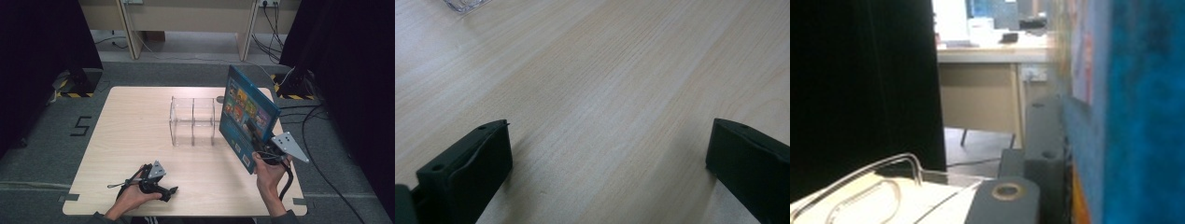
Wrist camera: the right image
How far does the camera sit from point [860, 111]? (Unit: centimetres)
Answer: 170.8 centimetres
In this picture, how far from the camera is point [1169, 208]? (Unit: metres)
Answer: 0.039 metres
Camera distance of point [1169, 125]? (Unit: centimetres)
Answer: 3.7 centimetres
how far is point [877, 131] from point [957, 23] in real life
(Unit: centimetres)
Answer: 253.7 centimetres
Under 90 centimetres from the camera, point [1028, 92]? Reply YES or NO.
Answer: NO
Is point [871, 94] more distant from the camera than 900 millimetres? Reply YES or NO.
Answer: YES
